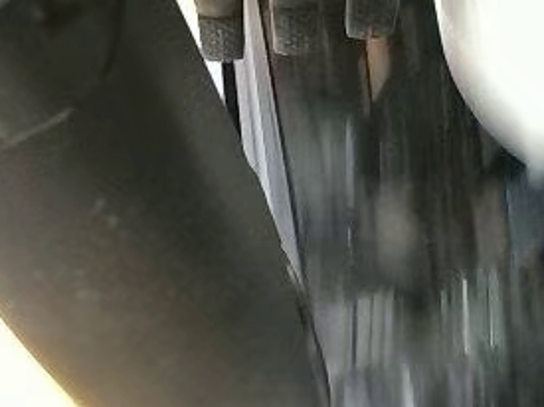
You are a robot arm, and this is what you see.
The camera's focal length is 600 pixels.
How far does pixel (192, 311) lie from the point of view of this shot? 2.9 in.
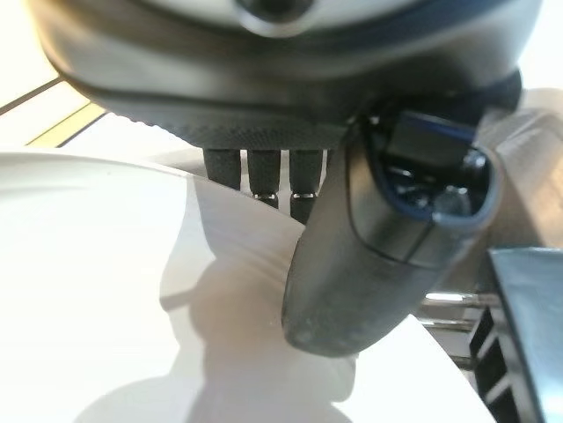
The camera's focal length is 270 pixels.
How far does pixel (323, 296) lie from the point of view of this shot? 2.7 in.
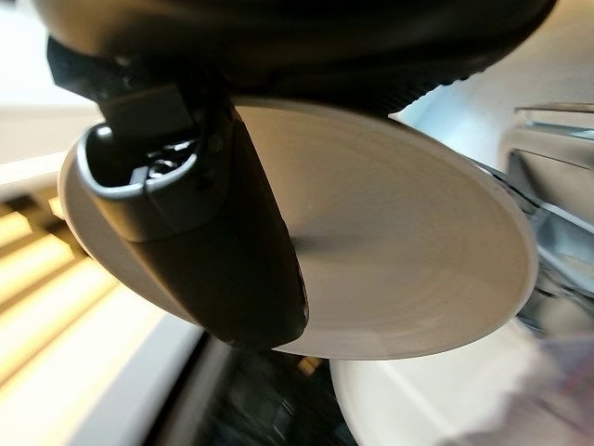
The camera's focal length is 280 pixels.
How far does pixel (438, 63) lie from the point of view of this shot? 2.4 in.
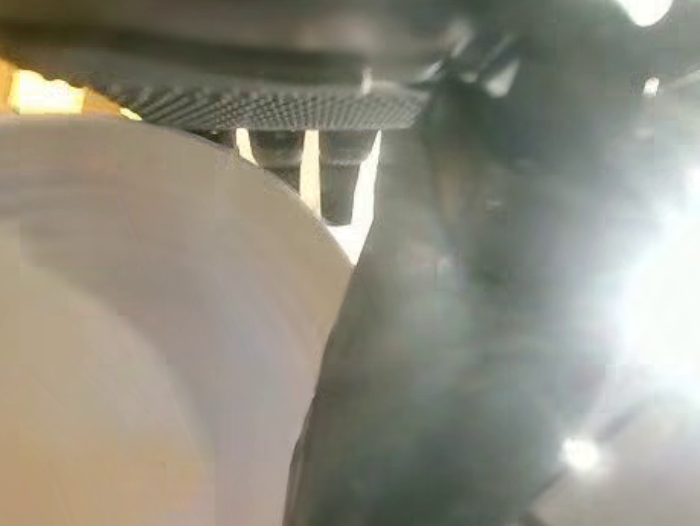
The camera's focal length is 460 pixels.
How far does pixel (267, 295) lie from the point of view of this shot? 5.7 in.
